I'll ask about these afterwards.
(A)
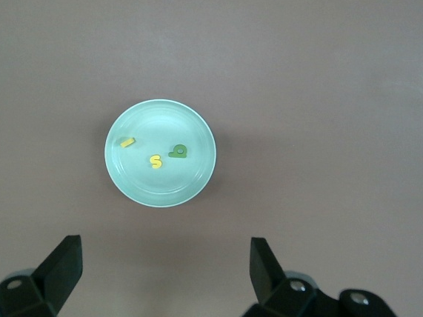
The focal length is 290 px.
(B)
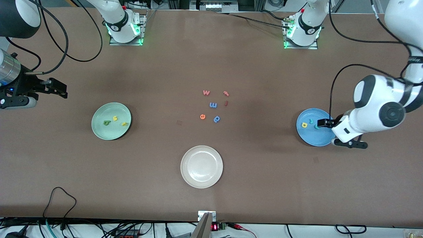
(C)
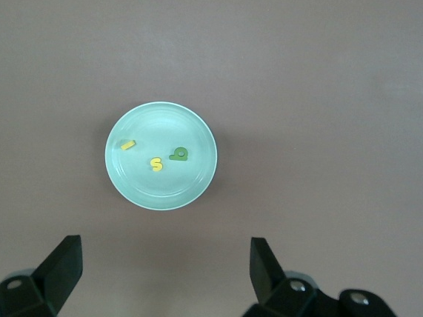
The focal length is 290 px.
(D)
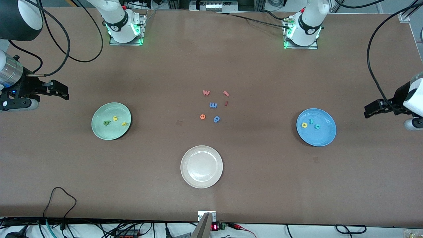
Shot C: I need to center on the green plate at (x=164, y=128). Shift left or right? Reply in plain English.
From what I can see, left.
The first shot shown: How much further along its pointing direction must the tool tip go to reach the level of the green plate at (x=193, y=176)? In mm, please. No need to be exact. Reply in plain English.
Around 374mm to go.
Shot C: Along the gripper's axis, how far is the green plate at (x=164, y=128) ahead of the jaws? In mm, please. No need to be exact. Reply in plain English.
Looks like 366mm.
